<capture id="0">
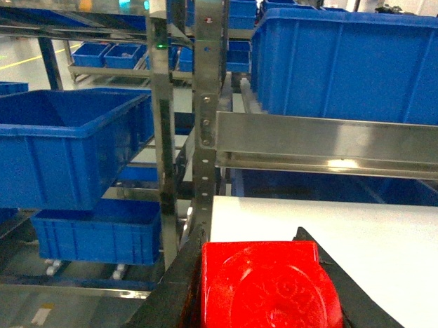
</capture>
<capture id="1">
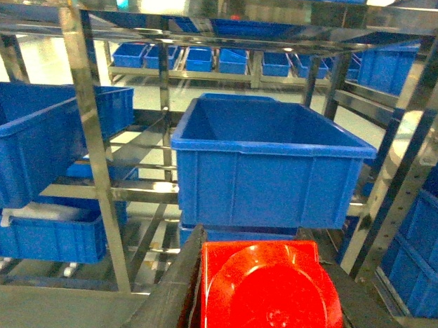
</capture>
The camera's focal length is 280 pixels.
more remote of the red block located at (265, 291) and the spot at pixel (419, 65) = spot at pixel (419, 65)
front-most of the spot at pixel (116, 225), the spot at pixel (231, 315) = spot at pixel (231, 315)
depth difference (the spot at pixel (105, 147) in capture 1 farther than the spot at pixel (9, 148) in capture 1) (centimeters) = 11.4
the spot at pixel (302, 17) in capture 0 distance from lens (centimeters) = 39.6
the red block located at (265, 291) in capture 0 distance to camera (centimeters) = 6.3
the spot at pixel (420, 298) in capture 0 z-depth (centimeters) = 37.0
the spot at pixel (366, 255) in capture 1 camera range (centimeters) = 77.9
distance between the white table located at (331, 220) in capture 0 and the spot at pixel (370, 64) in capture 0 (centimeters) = 26.1
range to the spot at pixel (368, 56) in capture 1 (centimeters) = 118.5
